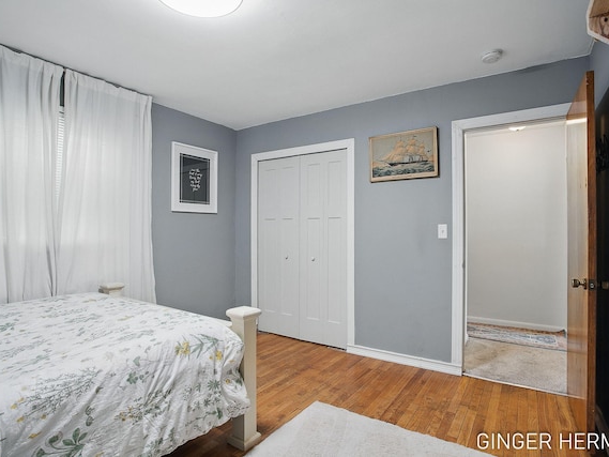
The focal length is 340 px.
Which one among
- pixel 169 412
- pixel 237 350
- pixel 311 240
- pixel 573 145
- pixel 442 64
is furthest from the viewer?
pixel 311 240

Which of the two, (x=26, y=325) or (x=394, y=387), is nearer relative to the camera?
(x=26, y=325)

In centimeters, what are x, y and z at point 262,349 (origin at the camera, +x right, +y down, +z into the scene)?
(-42, 122, 341)

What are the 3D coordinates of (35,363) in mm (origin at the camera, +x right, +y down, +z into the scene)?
(-991, 498, 1263)

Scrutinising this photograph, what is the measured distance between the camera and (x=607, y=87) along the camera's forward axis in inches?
72.0

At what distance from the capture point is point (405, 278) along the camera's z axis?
3.00 m

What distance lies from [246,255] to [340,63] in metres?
2.41

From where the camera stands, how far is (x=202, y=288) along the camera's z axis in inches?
147

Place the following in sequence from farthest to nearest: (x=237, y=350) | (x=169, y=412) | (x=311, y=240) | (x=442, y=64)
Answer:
(x=311, y=240) → (x=442, y=64) → (x=237, y=350) → (x=169, y=412)

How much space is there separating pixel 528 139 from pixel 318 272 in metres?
3.06

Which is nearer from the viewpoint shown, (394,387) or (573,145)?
(573,145)

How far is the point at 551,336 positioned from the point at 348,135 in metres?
3.20

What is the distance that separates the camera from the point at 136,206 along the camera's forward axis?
299 centimetres

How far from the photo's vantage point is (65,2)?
6.04ft

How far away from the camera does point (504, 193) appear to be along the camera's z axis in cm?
423

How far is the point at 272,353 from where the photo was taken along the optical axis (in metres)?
3.28

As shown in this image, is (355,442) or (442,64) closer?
(355,442)

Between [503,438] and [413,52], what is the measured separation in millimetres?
2481

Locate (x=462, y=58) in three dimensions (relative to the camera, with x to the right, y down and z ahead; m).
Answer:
(1.14, -1.22, 2.39)

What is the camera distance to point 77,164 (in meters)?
2.63

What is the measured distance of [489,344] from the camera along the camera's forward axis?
138 inches

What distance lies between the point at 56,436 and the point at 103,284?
1.81 metres

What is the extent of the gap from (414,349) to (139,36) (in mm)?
3146
